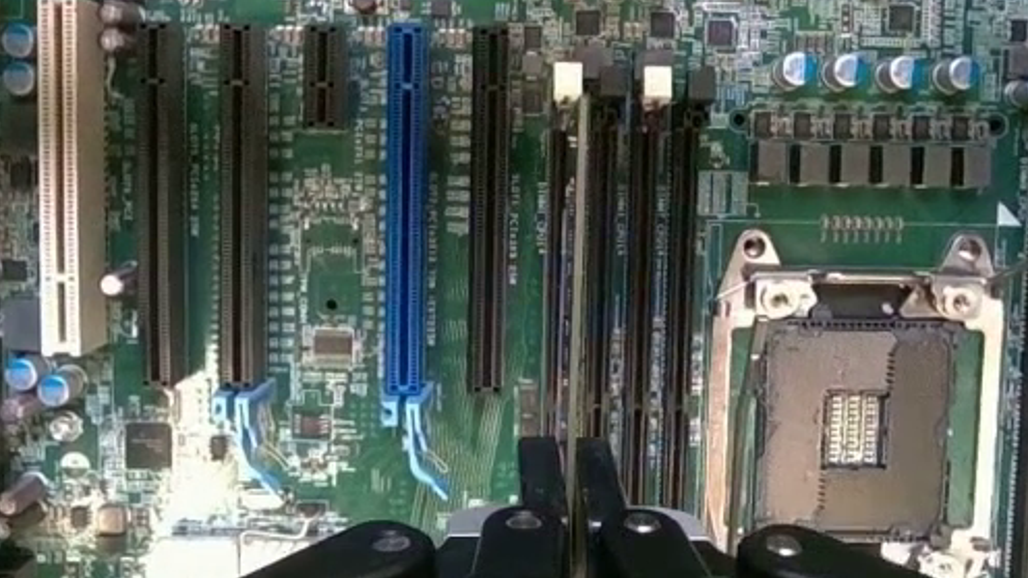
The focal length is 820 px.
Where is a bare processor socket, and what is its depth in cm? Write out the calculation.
Pixel: (857, 423)
Edges: (707, 396), (997, 408)
Span in pixels = √((997 − 707)² + (408 − 396)²) = 290 px
Real span ≈ 7.6 cm
Depth = focal length × real span / span in pixels = 820 × 7.6 / 290 = 21.5 cm
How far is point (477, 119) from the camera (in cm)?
19.7
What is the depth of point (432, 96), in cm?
20.6
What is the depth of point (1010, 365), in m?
0.211
